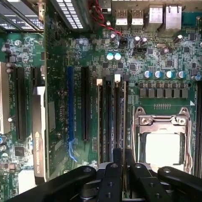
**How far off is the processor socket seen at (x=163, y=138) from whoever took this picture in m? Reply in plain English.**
Approximately 0.200m.

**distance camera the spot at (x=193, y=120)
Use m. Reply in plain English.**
It's roughly 0.203m from the lens.

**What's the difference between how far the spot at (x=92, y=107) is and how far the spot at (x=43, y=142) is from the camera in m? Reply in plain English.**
0.066m farther.

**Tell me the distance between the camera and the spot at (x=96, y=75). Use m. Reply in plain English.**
It's 0.206m away.

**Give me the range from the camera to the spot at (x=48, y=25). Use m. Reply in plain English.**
Roughly 0.142m from the viewpoint.

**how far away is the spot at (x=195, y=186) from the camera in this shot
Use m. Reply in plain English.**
The spot at (x=195, y=186) sits about 0.081m away.

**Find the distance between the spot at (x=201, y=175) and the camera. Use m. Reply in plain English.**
Approximately 0.206m.

